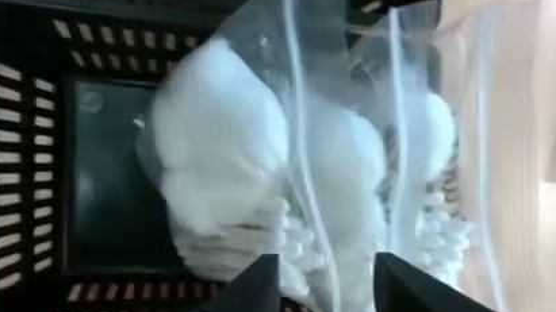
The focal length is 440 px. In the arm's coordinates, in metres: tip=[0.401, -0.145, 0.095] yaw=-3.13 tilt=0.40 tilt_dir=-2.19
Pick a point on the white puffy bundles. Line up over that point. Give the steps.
White puffy bundles: pixel (269, 178)
Spot straight below the gripper: (306, 261)
Offset right in the picture ≈ -0.011 m
Offset up in the picture ≈ 0.025 m
Picture right, in the arm's axes = (cos(yaw), sin(yaw)) = (cos(-3.13), sin(-3.13)) = (-1.000, -0.012)
Picture up, in the arm's axes = (-sin(yaw), cos(yaw)) = (0.012, -1.000)
Move = offset right × picture right + offset up × picture up = -0.011 × (-1.000, -0.012) + 0.025 × (0.012, -1.000) = (0.011, -0.025) m
New position = tip + move = (0.401, -0.145) + (0.011, -0.025) = (0.412, -0.170) m
Length of the move = √(0.011² + (-0.025)²) = 0.027 m
Lined up before the move (within 0.02 m)? 0.027 ≥ 0.02, so no
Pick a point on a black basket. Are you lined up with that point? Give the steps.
Black basket: pixel (26, 166)
Spot straight below the gripper: (306, 261)
Offset right in the picture ≈ -0.090 m
Offset up in the picture ≈ 0.030 m
Picture right, in the arm's axes = (cos(yaw), sin(yaw)) = (cos(-3.13), sin(-3.13)) = (-1.000, -0.012)
Picture up, in the arm's axes = (-sin(yaw), cos(yaw)) = (0.012, -1.000)
Move = offset right × picture right + offset up × picture up = -0.090 × (-1.000, -0.012) + 0.030 × (0.012, -1.000) = (0.090, -0.029) m
New position = tip + move = (0.401, -0.145) + (0.090, -0.029) = (0.491, -0.174) m
Length of the move = √(0.090² + (-0.029)²) = 0.095 m
Lined up (within 0.02 m)? 0.095 ≥ 0.02, so no
